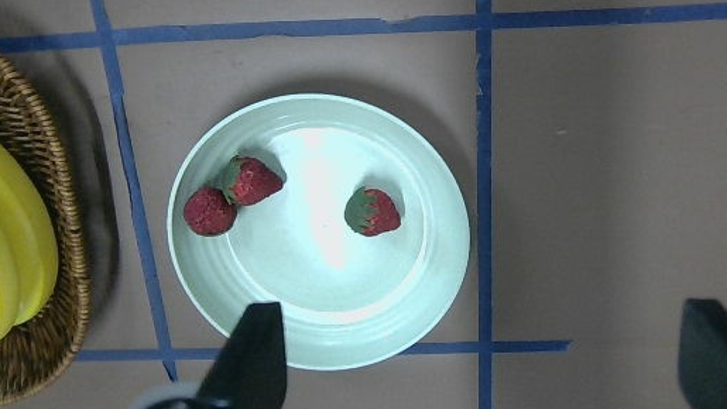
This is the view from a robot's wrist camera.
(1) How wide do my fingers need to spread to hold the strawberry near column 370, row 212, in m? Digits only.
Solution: 0.032
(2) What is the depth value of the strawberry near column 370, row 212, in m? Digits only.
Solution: 0.415
